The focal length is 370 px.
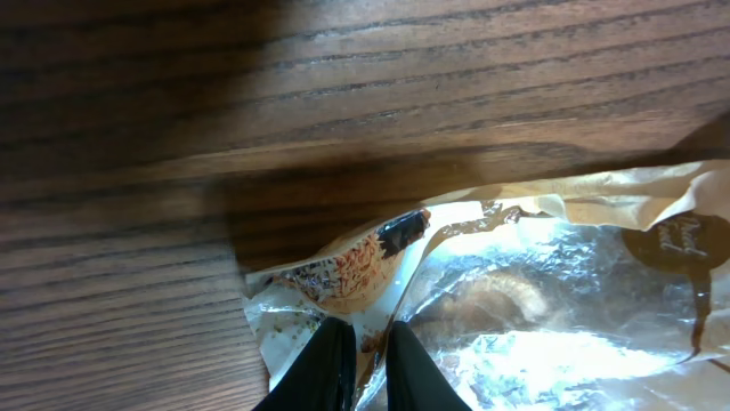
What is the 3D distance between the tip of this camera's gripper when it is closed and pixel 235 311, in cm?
3.4

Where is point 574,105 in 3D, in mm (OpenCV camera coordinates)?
(51, -25, 89)

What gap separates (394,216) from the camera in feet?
0.300

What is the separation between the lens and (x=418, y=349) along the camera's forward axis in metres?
0.075

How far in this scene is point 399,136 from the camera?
0.264 feet

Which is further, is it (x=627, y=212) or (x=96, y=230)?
(x=627, y=212)

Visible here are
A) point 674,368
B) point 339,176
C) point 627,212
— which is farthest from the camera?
point 674,368

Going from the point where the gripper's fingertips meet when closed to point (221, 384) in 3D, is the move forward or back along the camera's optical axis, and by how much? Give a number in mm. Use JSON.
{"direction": "forward", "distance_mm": 21}

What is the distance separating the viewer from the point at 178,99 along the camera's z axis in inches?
2.47

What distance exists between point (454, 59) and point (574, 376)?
12.4 centimetres

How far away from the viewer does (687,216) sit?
11.2 centimetres

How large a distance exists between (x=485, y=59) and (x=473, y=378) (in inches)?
3.94

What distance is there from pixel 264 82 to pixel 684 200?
123 mm

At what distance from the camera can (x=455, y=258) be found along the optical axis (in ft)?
0.336

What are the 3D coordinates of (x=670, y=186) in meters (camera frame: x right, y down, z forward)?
(0.090, -0.006, 0.108)

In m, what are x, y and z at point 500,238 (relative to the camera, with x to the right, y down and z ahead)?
(0.037, 0.009, 0.102)

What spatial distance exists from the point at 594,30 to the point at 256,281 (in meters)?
0.096

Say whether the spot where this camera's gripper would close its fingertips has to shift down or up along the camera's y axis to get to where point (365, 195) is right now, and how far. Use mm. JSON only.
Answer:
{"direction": "up", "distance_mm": 36}

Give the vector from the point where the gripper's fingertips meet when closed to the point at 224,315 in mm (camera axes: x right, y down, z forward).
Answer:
(-36, -5, 2)

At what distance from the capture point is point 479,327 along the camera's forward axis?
0.378ft

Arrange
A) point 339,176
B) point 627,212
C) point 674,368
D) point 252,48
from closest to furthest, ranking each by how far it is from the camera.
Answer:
point 252,48 < point 339,176 < point 627,212 < point 674,368

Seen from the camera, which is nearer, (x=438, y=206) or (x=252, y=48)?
(x=252, y=48)

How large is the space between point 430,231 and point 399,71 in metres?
0.041

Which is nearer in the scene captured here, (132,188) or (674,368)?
(132,188)

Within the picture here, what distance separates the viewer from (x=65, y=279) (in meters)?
0.077

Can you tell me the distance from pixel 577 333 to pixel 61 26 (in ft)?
0.497

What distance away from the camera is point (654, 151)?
109 millimetres
